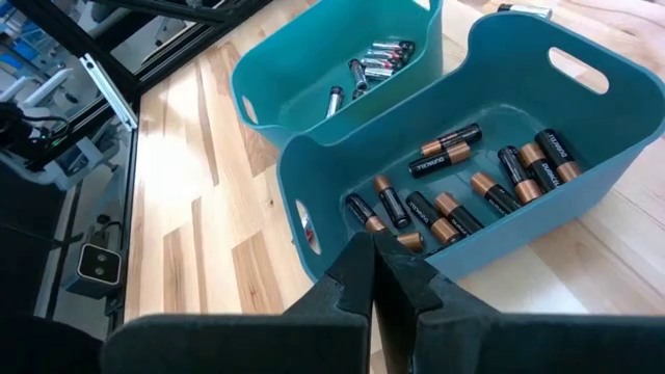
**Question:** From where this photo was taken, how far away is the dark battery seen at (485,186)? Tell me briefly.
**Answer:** Maybe 242 millimetres.

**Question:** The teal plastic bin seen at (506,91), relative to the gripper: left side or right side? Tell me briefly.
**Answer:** Right, as far as I can tell.

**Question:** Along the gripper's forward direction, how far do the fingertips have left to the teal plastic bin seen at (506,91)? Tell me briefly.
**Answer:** 186 millimetres or so.

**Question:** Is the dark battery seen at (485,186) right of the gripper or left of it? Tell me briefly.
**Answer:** I'm going with right.

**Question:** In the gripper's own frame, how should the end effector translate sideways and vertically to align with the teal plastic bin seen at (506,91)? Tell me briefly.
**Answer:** Shift 127 millimetres to the right and 34 millimetres up.

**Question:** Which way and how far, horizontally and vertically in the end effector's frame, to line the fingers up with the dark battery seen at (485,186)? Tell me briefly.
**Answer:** You'd move 97 millimetres to the right and 27 millimetres down.

